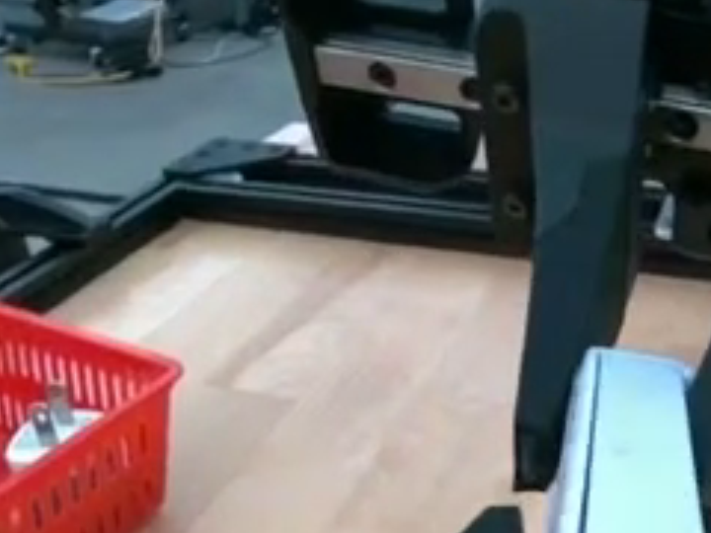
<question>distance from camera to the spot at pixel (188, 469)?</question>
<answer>14.8 in.</answer>
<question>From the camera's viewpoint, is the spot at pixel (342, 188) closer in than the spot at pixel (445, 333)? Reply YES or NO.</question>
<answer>NO.</answer>
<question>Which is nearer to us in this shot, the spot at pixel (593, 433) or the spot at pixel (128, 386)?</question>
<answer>The spot at pixel (593, 433).</answer>
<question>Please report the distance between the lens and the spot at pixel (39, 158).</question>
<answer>131.2 in.</answer>
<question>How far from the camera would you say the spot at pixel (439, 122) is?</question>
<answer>7.9 in.</answer>
